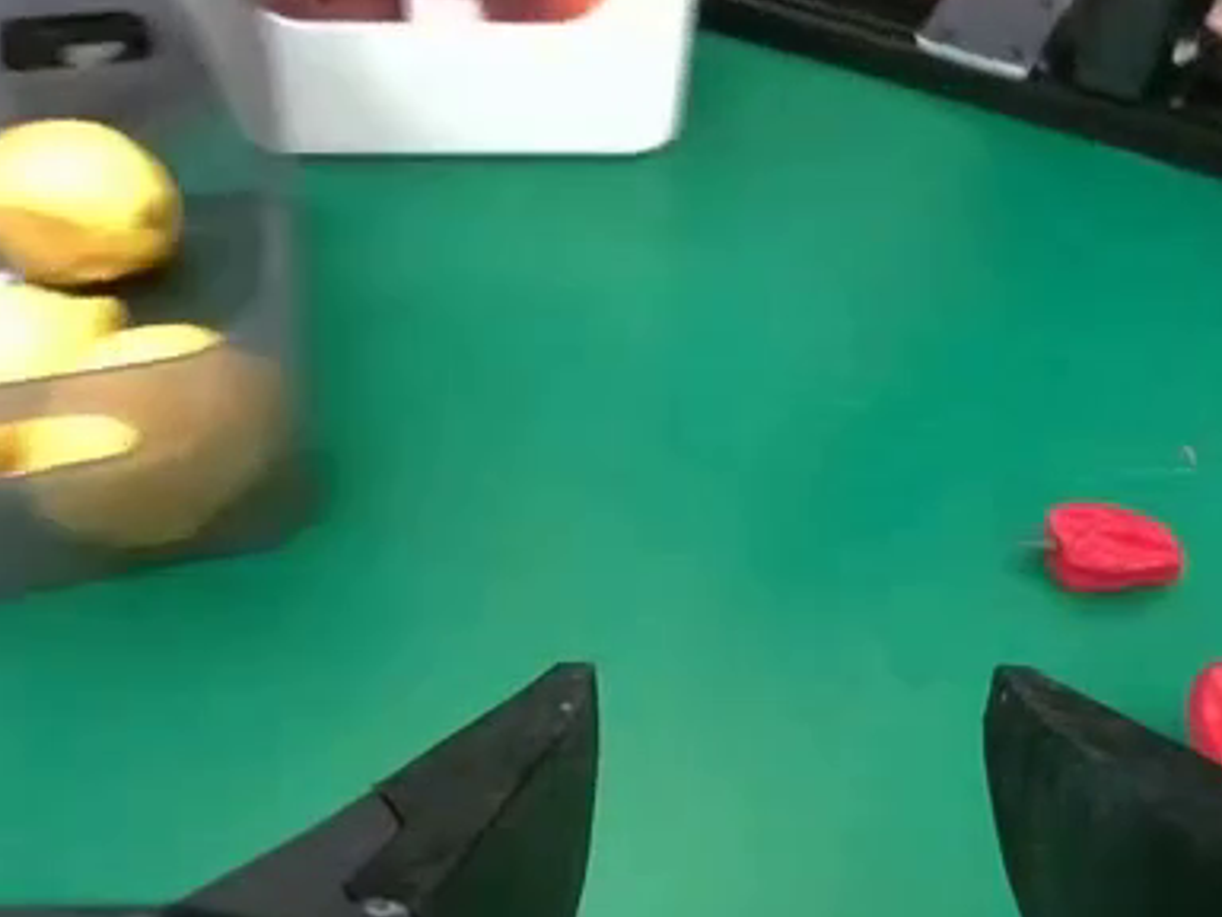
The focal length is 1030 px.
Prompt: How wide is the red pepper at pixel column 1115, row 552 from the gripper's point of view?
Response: 25 mm

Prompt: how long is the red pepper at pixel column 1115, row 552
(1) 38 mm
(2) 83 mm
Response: (1)

